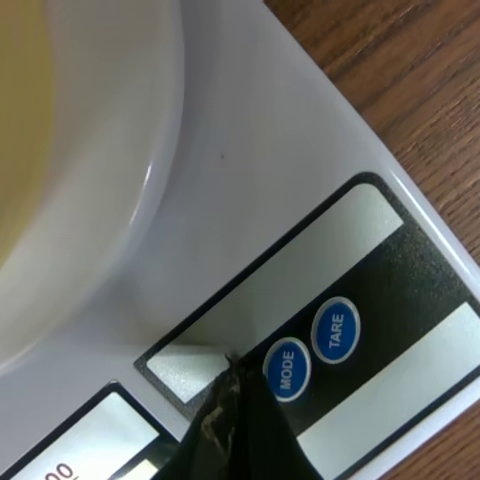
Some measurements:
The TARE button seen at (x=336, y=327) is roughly 1.1 centimeters across.
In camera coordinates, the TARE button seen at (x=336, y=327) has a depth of 9.8 centimeters.
